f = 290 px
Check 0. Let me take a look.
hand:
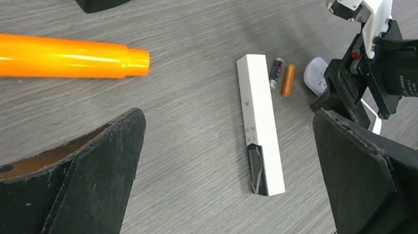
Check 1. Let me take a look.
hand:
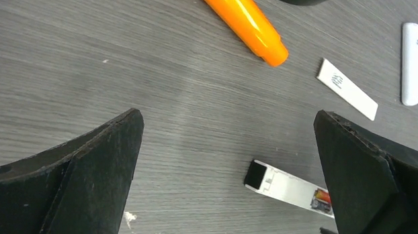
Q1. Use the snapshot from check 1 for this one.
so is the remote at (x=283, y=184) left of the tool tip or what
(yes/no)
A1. No.

